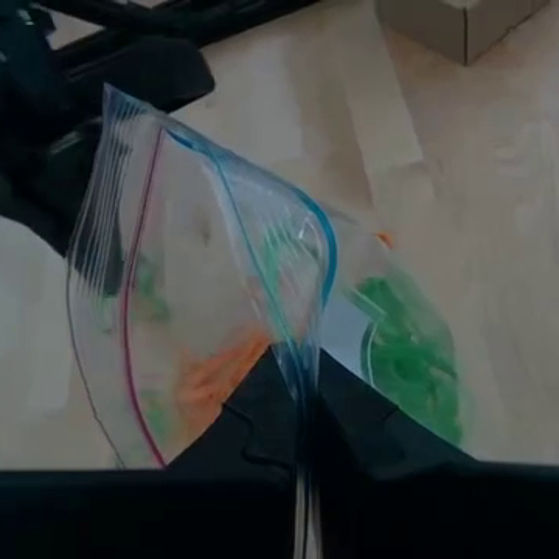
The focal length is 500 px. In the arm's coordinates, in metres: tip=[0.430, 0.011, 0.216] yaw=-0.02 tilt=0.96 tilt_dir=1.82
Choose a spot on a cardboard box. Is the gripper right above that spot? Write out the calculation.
Cardboard box: pixel (458, 25)
Where the gripper would land: (393, 503)
Offset right in the image ≈ 0.100 m
Offset up in the image ≈ 0.316 m
Image right, in the arm's axes = (cos(yaw), sin(yaw)) = (cos(-0.02), sin(-0.02)) = (1.000, -0.020)
Image up, in the arm's axes = (-sin(yaw), cos(yaw)) = (0.020, 1.000)
Move = offset right × image right + offset up × image up = 0.100 × (1.000, -0.020) + 0.316 × (0.020, 1.000) = (0.106, 0.314) m
Target = tip + move = (0.430, 0.011) + (0.106, 0.314) = (0.536, 0.325) m
Length of the move = √(0.106² + 0.314²) = 0.331 m
Lined up (within 0.02 m)? 0.331 ≥ 0.02, so no
